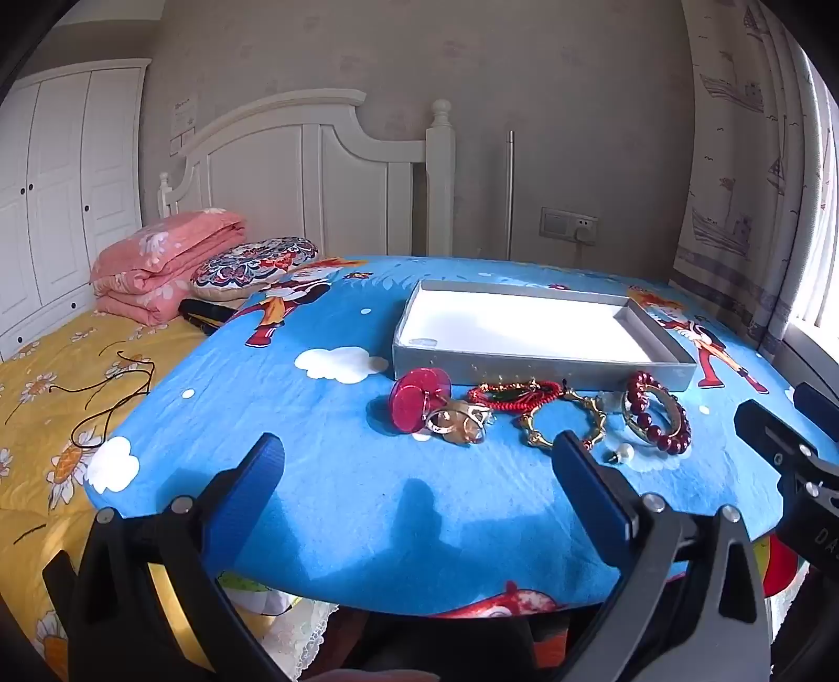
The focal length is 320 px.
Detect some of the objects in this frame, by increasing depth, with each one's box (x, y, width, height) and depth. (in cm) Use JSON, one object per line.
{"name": "red bead bracelet", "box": [622, 371, 70, 84], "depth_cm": 19.8}
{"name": "gold bracelet", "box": [520, 385, 87, 66], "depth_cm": 20.1}
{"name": "dark pink round object", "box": [389, 368, 62, 65], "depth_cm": 20.8}
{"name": "red bead bracelet", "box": [467, 380, 97, 34], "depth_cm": 23.4}
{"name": "gray rectangular box", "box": [393, 280, 303, 112], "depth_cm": 34.0}
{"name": "patterned pillow", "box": [191, 237, 127, 64], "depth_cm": 68.6}
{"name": "white wooden headboard", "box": [158, 89, 297, 166], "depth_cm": 94.1}

